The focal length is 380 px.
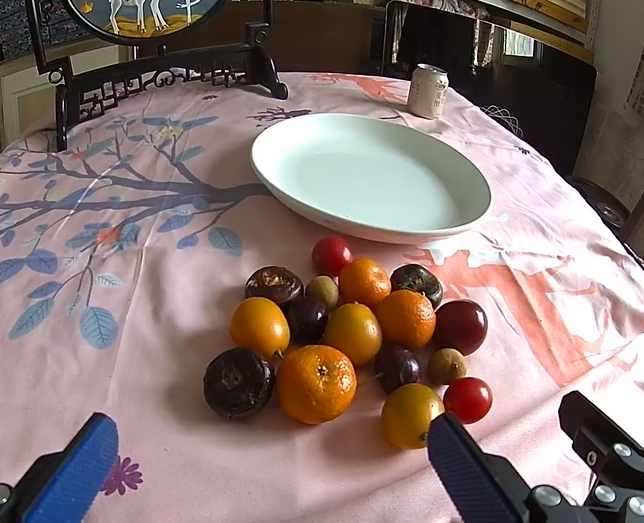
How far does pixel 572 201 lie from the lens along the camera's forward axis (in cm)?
45.7

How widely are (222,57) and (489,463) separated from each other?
685 mm

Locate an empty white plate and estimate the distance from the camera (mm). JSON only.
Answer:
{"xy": [369, 185], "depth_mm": 399}

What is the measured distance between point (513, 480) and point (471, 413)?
14.2cm

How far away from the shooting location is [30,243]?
0.963ft

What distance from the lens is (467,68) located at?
2.376 meters

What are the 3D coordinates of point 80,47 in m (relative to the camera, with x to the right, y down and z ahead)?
(-0.795, -0.786, 0.983)

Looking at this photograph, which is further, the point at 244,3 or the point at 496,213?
the point at 244,3

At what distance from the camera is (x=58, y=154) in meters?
0.446

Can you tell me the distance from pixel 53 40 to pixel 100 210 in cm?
135.1

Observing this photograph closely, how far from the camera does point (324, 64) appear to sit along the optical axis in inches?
48.17

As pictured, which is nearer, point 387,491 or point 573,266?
point 387,491

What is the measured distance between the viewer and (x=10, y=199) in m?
0.353

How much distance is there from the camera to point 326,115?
1.541 feet

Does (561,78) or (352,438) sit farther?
(561,78)

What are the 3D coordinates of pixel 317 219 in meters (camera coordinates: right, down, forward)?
(-0.004, -0.035, 0.316)

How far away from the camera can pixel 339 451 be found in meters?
0.191

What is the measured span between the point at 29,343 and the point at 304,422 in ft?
0.666
